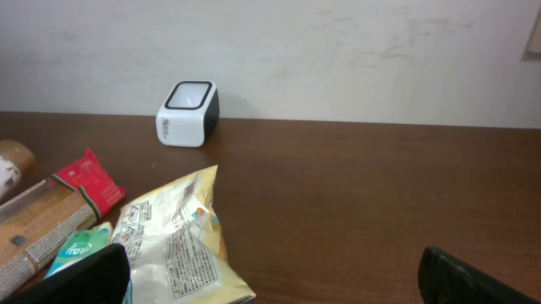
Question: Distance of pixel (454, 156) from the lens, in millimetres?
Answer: 485 mm.

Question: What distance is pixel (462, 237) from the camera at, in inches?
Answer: 13.1 in.

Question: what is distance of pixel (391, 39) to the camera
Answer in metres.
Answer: 0.526 m.

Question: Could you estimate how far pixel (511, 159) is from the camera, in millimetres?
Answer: 471 mm.

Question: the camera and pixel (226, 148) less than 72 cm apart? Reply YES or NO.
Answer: YES.

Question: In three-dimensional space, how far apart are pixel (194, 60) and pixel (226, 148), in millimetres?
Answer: 212 mm.

